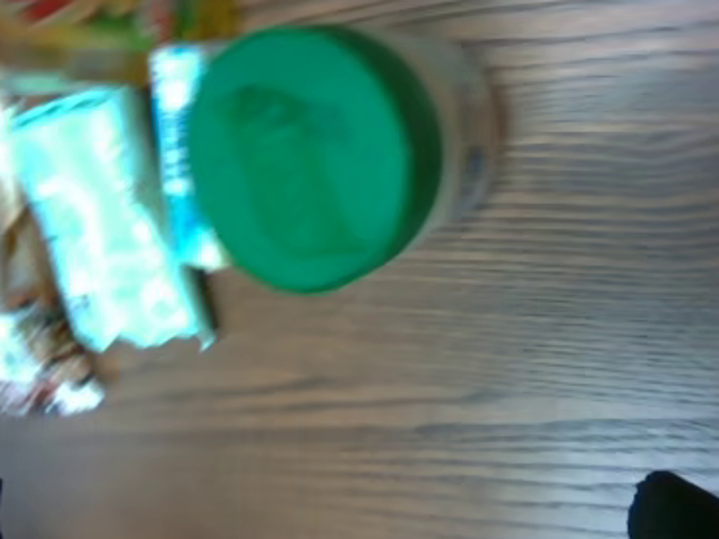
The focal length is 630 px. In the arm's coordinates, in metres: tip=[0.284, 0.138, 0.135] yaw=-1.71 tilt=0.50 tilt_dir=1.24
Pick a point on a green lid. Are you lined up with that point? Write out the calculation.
Green lid: at (312, 148)
Going straight down, the gripper lands at: (533, 250)
Error right in the image ≈ -0.038 m
Error up in the image ≈ 0.042 m
Image right, in the arm's axes = (cos(yaw), sin(yaw)) = (cos(-1.71), sin(-1.71)) = (-0.139, -0.990)
Image up, in the arm's axes = (-sin(yaw), cos(yaw)) = (0.990, -0.139)
Move = error right · image right + error up · image up = -0.038 · (-0.139, -0.990) + 0.042 · (0.990, -0.139) = (0.047, 0.032) m
Target = tip + move = (0.284, 0.138) + (0.047, 0.032) = (0.331, 0.170) m
Length of the move = √(0.047² + 0.032²) = 0.057 m
Lined up (within 0.02 m)? 0.057 ≥ 0.02, so no
